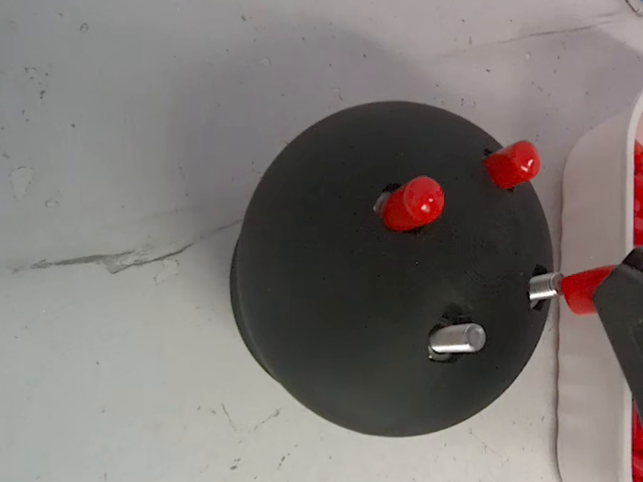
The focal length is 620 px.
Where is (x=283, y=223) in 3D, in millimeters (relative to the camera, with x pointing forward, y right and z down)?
(206, -10, -4)

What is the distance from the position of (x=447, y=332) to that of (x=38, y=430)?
0.156 meters

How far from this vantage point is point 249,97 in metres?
0.299

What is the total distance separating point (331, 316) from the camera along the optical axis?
19.2cm

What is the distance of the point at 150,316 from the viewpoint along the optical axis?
0.269m

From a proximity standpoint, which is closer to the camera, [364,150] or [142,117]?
[364,150]

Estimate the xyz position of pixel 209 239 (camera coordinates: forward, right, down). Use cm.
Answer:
(28.2, -4.3, 0.1)

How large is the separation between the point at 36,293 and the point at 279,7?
0.504ft

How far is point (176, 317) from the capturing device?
0.893 ft

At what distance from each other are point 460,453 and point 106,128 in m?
0.209

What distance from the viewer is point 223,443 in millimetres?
270

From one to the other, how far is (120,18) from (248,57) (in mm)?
49

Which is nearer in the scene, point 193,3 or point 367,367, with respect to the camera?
point 367,367

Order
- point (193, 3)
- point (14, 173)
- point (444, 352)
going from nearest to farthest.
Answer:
point (444, 352) → point (14, 173) → point (193, 3)

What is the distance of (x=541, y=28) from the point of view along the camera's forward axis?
14.63 inches

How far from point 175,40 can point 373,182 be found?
136 mm

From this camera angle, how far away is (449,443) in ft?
1.004

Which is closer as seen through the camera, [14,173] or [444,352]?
[444,352]

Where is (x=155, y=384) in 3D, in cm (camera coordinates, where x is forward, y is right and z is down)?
(26.5, -6.2, 5.4)

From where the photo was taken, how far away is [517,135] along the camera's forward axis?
353mm

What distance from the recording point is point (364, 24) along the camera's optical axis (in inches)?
12.82

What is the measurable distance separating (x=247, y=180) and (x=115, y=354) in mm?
85

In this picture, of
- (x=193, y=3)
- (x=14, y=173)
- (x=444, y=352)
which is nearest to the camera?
(x=444, y=352)
